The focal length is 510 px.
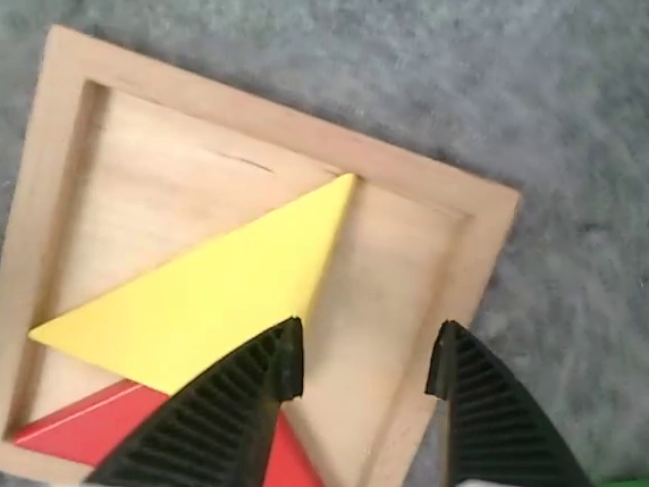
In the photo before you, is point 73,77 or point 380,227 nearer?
point 73,77

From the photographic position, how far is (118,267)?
14.9cm

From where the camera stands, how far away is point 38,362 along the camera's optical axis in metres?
0.155

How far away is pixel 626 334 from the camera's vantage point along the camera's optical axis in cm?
16.3

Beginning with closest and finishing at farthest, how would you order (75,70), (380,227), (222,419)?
(222,419), (75,70), (380,227)

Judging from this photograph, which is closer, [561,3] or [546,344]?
[561,3]

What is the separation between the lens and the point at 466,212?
0.144 meters

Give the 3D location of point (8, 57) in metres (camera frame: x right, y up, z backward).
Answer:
(-0.086, 0.050, -0.141)

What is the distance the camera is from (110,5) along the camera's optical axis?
0.452 ft

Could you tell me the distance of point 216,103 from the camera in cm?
13.5

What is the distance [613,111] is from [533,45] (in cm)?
3.0

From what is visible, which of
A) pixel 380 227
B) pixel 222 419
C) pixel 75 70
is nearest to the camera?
pixel 222 419

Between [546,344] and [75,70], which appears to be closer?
[75,70]

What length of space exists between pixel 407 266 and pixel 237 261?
51mm

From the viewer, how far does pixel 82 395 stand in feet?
0.518

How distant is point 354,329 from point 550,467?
0.263 ft

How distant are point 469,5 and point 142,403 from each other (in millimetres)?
147

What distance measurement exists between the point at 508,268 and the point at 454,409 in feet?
0.240

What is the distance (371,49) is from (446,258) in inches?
2.51

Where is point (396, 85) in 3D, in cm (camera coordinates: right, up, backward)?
(2.0, 4.4, -14.5)

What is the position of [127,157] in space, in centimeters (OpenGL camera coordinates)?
(-5.4, 2.4, -14.2)

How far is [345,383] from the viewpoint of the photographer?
16.1 centimetres

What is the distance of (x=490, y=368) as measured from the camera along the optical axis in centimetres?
10.9
